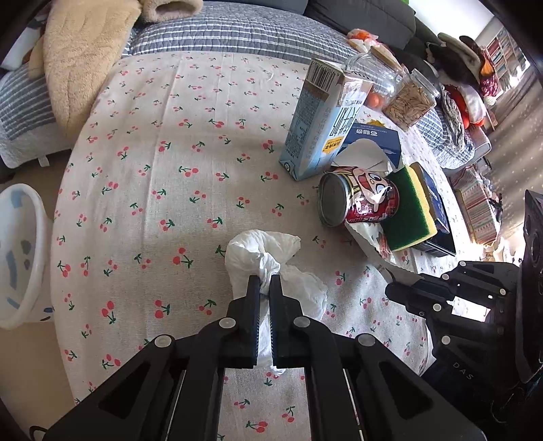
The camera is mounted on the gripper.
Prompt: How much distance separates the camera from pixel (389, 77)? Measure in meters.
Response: Pixel (389, 77) sits about 0.290 meters away.

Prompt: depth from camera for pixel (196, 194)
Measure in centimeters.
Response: 17.5 centimeters.

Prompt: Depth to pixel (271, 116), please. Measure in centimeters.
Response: The camera is 24.6 centimeters from pixel (271, 116).

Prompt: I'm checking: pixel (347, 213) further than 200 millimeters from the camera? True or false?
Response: false

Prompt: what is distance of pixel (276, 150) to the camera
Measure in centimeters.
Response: 22.3 centimeters from the camera.

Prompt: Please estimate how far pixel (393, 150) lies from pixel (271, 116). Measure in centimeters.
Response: Approximately 15.9 centimeters.

